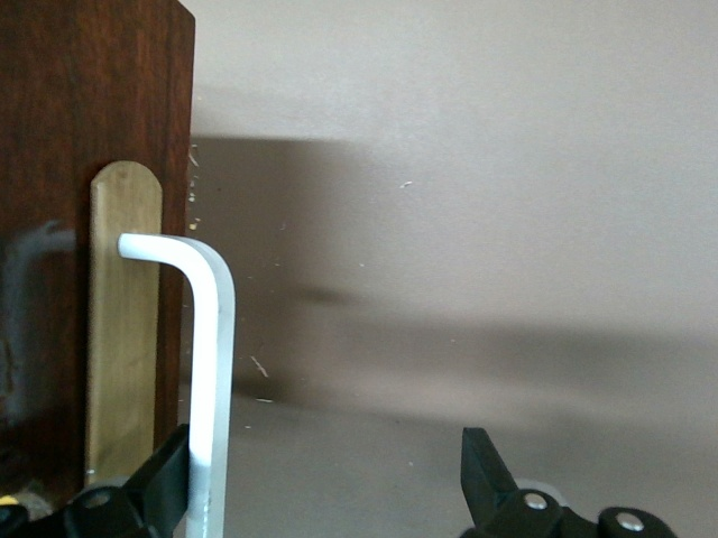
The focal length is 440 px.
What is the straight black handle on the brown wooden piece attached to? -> The handle is actually white and bent, and it is attached to a pale wood strip on the brown piece.
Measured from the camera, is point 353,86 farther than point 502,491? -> Yes
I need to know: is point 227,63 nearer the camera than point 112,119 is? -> No
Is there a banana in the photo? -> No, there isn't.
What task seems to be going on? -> Gripping or pulling a handle, perhaps to open something.
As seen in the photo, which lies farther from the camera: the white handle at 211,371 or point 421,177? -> Point 421,177
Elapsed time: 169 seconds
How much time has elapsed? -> The elapsed time is 169 seconds.
